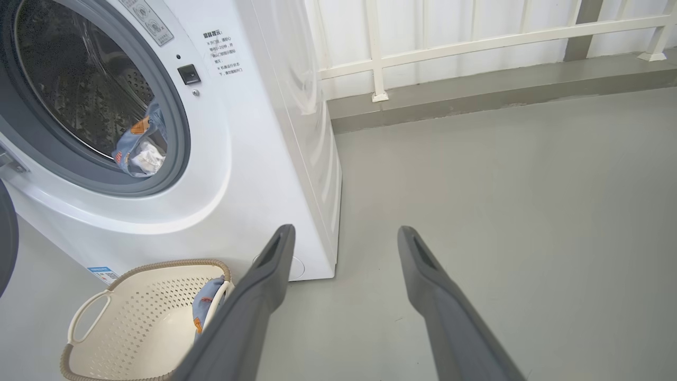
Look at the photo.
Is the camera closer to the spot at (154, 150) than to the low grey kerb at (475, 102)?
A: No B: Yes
B
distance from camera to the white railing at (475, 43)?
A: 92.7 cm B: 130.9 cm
A
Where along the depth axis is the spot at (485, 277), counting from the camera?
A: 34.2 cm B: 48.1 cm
B
